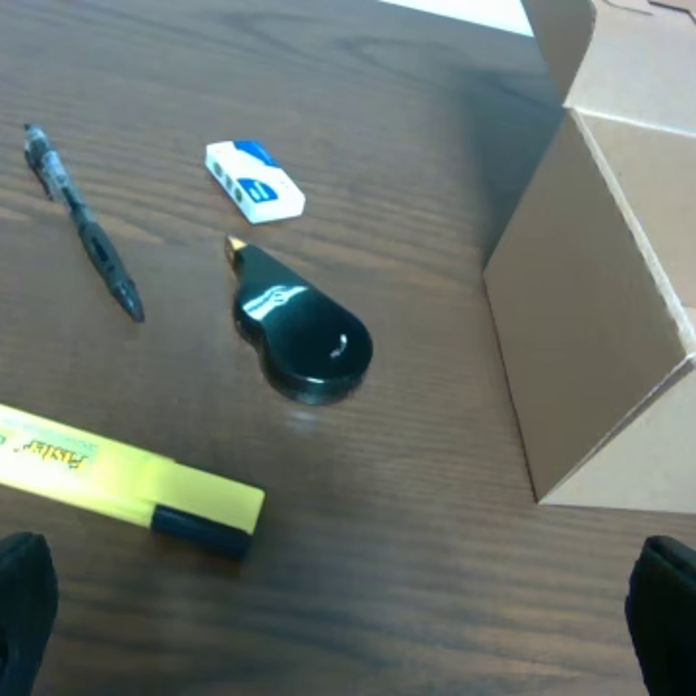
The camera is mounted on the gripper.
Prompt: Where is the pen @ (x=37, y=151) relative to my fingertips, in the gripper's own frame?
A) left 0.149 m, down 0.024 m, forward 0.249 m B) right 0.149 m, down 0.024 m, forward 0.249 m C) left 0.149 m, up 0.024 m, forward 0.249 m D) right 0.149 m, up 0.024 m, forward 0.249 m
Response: C) left 0.149 m, up 0.024 m, forward 0.249 m

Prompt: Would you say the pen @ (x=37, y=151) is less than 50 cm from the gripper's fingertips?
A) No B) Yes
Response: B) Yes

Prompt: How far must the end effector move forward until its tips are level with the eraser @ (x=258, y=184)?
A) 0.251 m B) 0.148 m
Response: A) 0.251 m

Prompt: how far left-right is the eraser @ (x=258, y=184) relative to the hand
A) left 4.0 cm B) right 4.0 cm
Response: A) left 4.0 cm

